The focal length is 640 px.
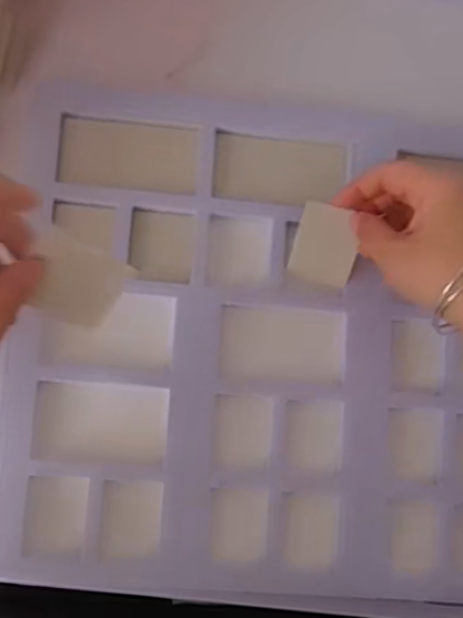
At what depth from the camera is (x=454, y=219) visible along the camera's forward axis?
1.330ft

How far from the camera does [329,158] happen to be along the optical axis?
1.684 feet

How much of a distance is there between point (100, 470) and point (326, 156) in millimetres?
285

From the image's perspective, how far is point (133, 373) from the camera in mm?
446

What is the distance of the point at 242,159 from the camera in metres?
0.504

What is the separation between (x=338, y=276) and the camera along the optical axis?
1.563 ft

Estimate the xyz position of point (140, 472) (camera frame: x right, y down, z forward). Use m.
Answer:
(-0.062, 0.111, 0.424)

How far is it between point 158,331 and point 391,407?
0.569 ft

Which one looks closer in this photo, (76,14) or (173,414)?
(173,414)

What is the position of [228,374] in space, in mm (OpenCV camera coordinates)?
(-2, 48, 454)

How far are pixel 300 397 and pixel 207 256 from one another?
120mm

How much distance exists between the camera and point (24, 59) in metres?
0.512

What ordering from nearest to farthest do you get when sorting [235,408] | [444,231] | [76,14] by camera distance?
[444,231] < [235,408] < [76,14]

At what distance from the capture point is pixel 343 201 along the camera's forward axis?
0.463 metres

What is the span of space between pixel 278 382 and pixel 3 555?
8.72 inches

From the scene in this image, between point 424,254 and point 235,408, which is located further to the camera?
point 235,408

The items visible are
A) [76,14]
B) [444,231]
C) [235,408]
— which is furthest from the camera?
[76,14]

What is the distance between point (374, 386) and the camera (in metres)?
0.463

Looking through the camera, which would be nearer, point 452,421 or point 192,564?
point 192,564

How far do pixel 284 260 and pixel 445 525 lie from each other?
22.2 cm

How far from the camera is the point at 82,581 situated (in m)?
0.397

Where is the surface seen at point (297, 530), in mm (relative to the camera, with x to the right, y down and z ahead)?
(46, 154, 430)

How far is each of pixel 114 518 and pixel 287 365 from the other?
0.161 meters
